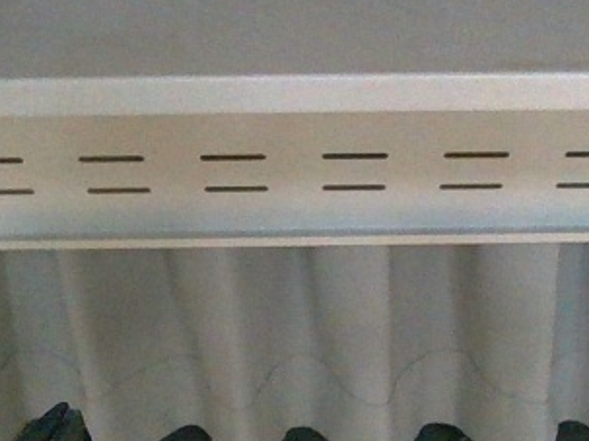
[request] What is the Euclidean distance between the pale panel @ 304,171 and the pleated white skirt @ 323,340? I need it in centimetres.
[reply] 23.9 cm.
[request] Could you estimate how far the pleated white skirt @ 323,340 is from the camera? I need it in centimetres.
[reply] 76.4 cm.
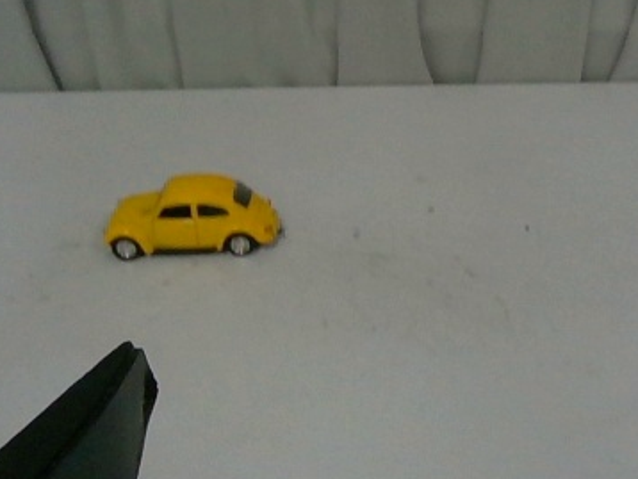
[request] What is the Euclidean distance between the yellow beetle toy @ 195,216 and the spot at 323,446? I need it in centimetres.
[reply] 17.1 cm.
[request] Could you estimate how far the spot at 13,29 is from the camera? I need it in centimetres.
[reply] 63.4 cm.
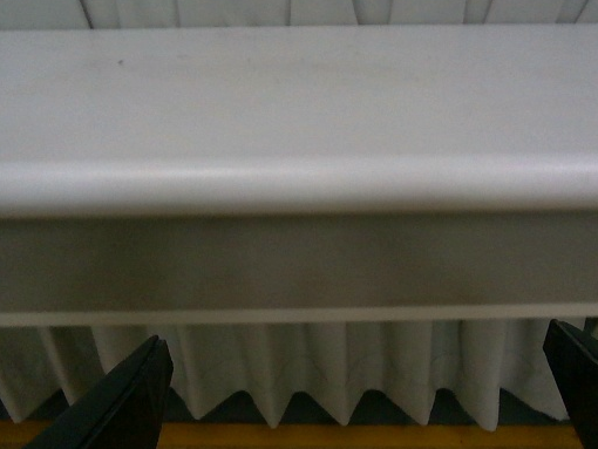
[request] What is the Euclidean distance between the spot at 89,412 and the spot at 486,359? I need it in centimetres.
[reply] 85.8 cm.
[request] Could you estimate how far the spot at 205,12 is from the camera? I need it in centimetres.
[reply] 51.5 cm.
